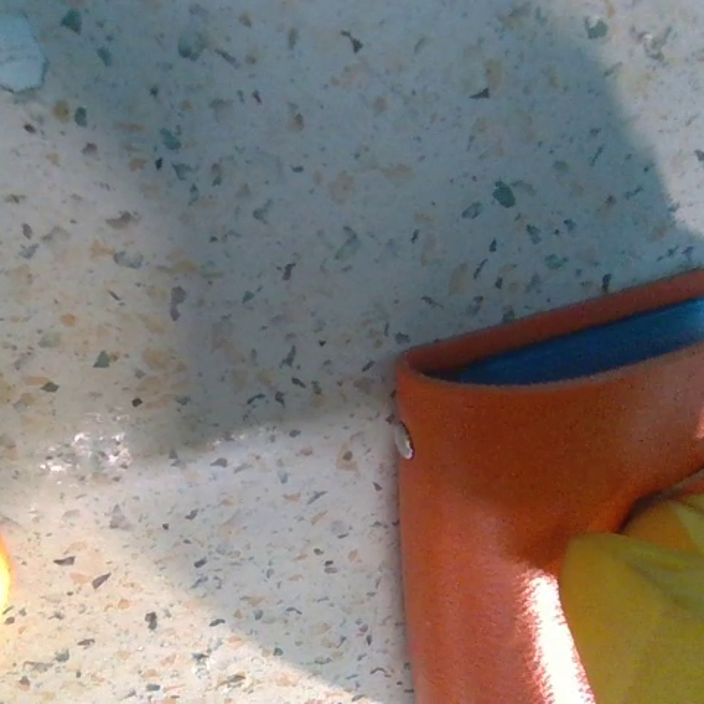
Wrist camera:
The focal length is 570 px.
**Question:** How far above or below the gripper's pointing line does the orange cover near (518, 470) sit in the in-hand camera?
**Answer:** Up by 0.5 inches

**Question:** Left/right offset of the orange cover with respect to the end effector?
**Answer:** Right by 1.6 inches

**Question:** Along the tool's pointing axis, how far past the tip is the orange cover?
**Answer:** 0.3 inches

